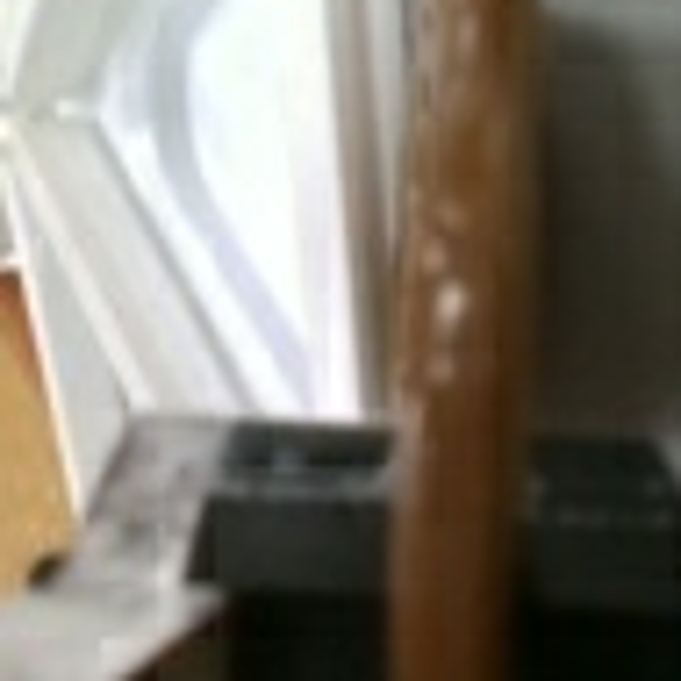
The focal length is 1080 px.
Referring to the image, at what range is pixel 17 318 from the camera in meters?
0.237

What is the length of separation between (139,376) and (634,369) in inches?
2.56

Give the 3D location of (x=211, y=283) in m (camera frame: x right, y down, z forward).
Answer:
(-0.017, -0.007, 0.141)

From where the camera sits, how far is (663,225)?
81 mm

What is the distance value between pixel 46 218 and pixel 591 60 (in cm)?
8.7

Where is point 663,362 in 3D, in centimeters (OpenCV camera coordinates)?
(2.6, 0.2, 8.5)

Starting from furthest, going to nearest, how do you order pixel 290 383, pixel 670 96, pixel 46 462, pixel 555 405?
pixel 46 462
pixel 290 383
pixel 555 405
pixel 670 96

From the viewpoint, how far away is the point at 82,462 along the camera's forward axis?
0.185 metres

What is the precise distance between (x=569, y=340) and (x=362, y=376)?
0.022 meters

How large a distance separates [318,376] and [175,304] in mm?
35

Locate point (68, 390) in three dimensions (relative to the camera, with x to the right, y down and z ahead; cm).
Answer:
(-4.4, 0.8, 17.9)

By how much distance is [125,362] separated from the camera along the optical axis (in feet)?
0.437

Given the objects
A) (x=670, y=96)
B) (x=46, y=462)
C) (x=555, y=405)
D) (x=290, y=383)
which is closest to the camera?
(x=670, y=96)

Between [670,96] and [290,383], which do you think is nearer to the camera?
[670,96]

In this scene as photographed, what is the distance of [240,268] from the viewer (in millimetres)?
140

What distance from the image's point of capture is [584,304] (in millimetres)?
91

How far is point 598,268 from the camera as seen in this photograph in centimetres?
8.8

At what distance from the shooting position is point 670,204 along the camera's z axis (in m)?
0.080

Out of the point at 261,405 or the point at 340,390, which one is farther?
the point at 261,405

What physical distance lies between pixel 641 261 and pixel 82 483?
12.6cm

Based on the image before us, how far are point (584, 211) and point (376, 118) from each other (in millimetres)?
21

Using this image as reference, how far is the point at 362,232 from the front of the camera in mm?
100

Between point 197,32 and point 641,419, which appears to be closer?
point 641,419
